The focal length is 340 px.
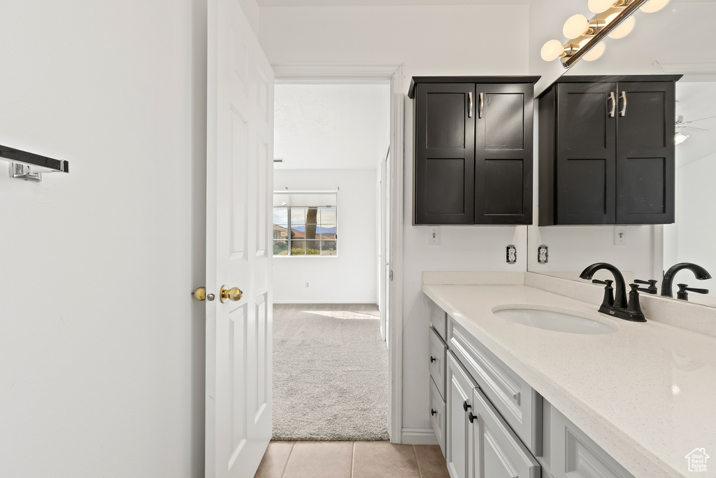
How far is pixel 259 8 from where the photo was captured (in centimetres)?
194

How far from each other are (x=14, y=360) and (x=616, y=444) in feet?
3.26

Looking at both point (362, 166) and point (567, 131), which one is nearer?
point (567, 131)

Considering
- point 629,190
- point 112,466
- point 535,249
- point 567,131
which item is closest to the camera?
point 112,466

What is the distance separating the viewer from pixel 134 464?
902mm

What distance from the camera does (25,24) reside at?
0.61m

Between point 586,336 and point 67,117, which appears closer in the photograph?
point 67,117

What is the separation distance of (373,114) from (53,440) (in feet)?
11.2

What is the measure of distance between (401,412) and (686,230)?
1.57m

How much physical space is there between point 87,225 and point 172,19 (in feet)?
2.43

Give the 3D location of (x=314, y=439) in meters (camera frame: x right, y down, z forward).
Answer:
(-0.25, 1.16, 1.94)

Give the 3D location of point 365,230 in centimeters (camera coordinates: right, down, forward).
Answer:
(13, -15, 612)

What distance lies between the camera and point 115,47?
2.70 ft

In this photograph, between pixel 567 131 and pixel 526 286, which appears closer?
pixel 567 131

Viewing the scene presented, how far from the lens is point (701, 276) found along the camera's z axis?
1.00 metres

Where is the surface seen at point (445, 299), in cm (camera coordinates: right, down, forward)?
(39, 27, 151)

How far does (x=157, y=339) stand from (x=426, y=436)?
1.60m

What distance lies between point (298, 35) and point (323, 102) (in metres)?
1.28

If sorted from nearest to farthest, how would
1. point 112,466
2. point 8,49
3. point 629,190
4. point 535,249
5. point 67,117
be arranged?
point 8,49 → point 67,117 → point 112,466 → point 629,190 → point 535,249

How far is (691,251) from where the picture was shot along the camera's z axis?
1022 mm

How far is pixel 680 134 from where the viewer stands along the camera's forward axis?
3.44 feet

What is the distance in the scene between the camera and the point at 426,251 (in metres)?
1.98

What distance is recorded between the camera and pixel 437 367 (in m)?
1.73
